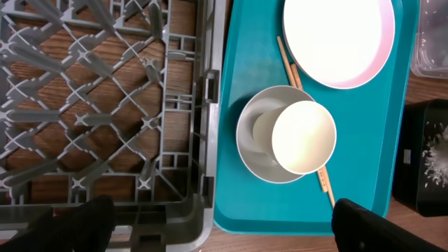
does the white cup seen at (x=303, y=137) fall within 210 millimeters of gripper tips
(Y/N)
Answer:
Y.
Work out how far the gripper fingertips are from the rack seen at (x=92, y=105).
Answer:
22.4 centimeters.
